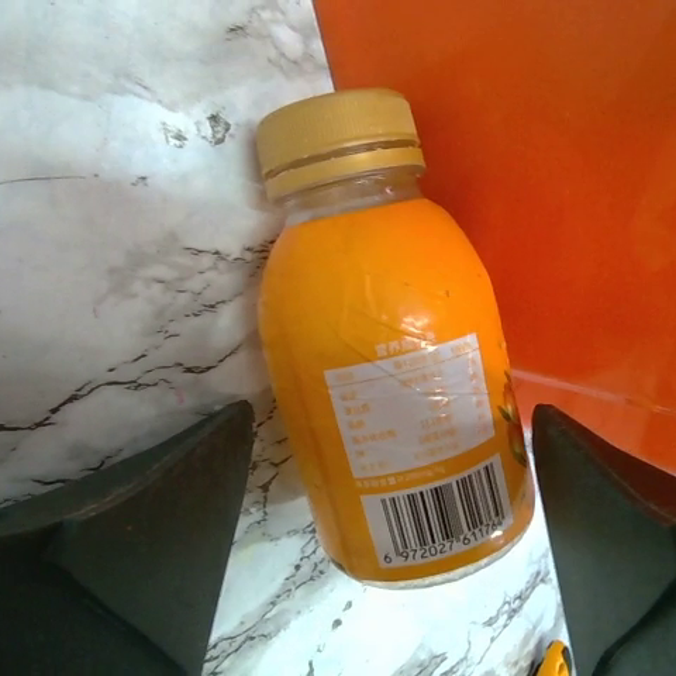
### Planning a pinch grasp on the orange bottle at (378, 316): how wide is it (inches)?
~2.2 inches.

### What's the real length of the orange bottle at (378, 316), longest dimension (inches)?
~4.5 inches.

